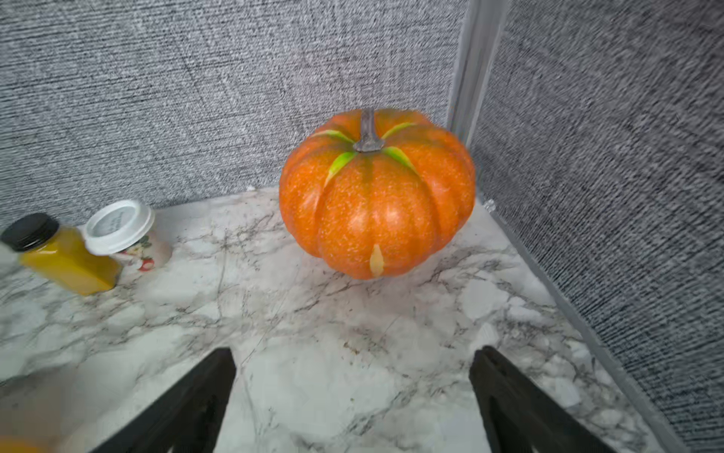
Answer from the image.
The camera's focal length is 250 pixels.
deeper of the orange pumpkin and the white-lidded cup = The white-lidded cup
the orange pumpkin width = 19.7 cm
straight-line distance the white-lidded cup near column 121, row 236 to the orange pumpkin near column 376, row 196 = 30.1 cm
